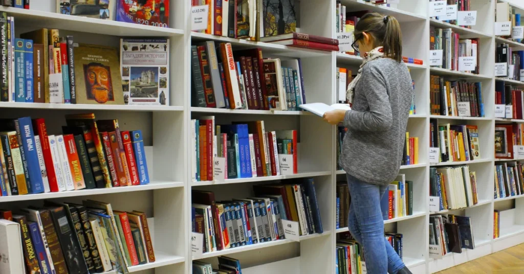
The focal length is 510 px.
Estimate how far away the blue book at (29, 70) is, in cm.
175.1
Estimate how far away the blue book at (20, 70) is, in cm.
173.3
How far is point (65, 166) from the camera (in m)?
1.829
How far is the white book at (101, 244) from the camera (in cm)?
190.0
